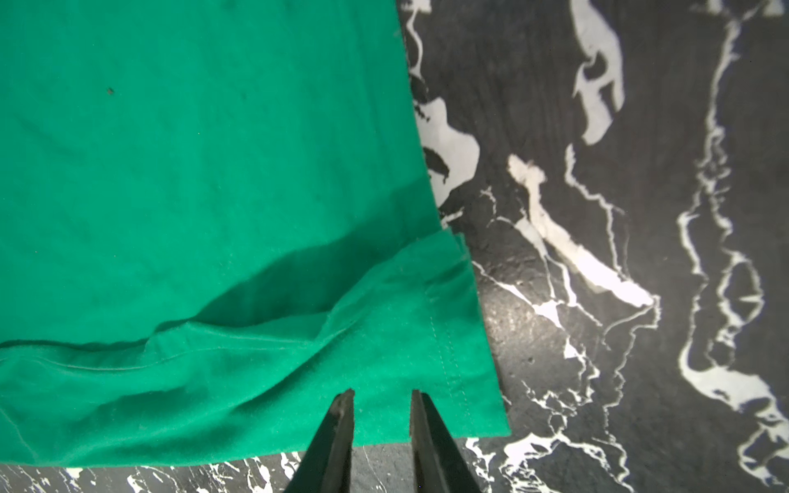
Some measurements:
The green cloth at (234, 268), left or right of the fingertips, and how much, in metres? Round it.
Left: 0.08 m
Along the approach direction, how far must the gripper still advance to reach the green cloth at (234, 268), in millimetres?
60 mm
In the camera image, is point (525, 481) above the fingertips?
No
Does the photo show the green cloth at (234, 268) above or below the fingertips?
Above
